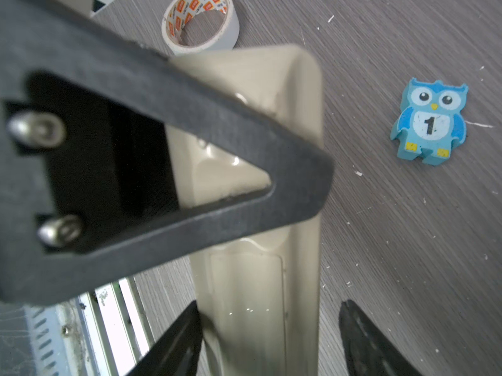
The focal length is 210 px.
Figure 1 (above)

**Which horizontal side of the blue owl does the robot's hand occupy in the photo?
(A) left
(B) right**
(A) left

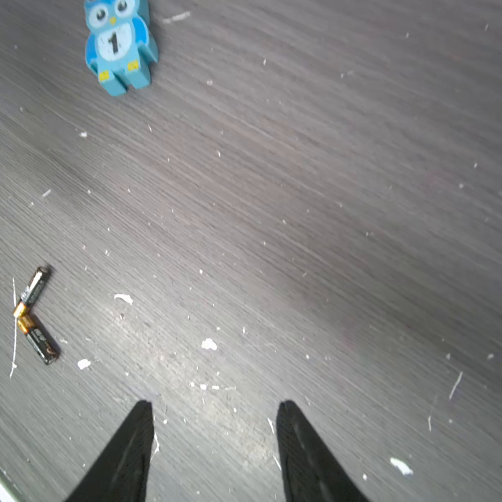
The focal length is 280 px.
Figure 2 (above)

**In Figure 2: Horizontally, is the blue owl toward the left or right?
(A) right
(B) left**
(B) left

